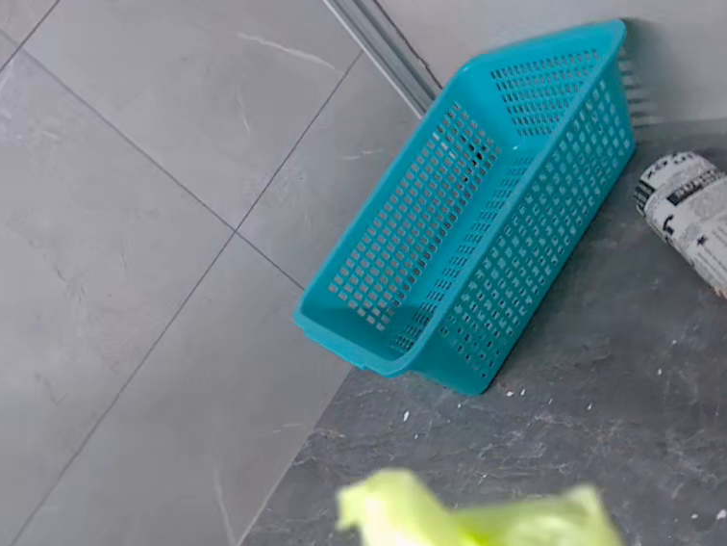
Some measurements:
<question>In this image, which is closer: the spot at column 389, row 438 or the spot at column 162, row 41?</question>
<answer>the spot at column 389, row 438</answer>
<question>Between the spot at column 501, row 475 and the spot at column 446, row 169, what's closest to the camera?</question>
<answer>the spot at column 501, row 475</answer>
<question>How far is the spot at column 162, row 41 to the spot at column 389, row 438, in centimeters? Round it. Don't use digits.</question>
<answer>forty-five centimetres</answer>
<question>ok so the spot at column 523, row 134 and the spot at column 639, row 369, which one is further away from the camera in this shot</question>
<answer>the spot at column 523, row 134</answer>
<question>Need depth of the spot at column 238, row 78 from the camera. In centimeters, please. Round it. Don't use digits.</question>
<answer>seventy-eight centimetres</answer>
